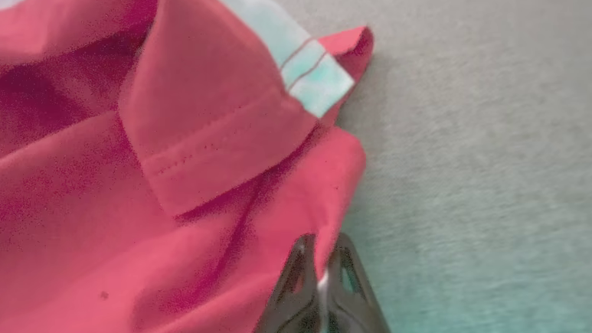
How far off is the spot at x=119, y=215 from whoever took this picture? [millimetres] roughly 109 millimetres
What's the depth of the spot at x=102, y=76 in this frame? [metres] roughly 0.112 metres
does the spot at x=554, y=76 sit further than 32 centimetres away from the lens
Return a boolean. false
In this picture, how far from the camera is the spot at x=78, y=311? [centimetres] roughly 9.3 centimetres
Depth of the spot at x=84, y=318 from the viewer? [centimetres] roughly 9.0 centimetres
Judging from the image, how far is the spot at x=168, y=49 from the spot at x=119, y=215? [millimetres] roughly 48 millimetres
